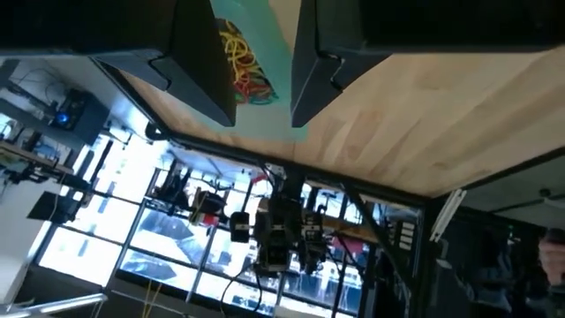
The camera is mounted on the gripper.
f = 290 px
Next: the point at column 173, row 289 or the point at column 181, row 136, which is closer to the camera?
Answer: The point at column 181, row 136
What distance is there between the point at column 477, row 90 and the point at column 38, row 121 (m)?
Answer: Approximately 3.74 metres
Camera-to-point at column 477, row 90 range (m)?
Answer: Approximately 0.34 metres
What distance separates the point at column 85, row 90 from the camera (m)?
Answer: Approximately 3.05 metres
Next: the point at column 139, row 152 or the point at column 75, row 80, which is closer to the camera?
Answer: The point at column 75, row 80
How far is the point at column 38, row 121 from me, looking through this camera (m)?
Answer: Approximately 2.88 metres
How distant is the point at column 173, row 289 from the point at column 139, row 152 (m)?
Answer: Approximately 2.13 metres
